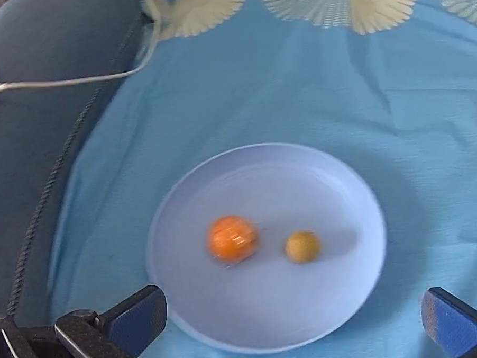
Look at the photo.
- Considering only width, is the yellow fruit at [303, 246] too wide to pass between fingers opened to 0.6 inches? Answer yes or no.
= yes
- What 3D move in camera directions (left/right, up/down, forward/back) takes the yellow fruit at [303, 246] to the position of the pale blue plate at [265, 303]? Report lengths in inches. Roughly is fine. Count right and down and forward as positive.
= [-1, 2, 0]
